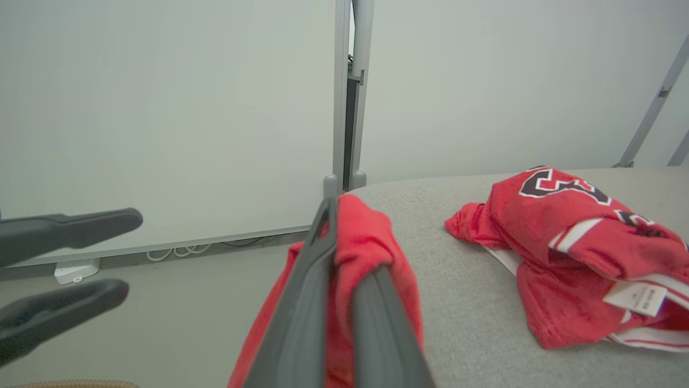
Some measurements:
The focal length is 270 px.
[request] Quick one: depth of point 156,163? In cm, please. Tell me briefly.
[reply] Depth: 57.8 cm.
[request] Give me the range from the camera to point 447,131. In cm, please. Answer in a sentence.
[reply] It's 72.0 cm away.
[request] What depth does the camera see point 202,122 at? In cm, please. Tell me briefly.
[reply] Looks like 56.0 cm.
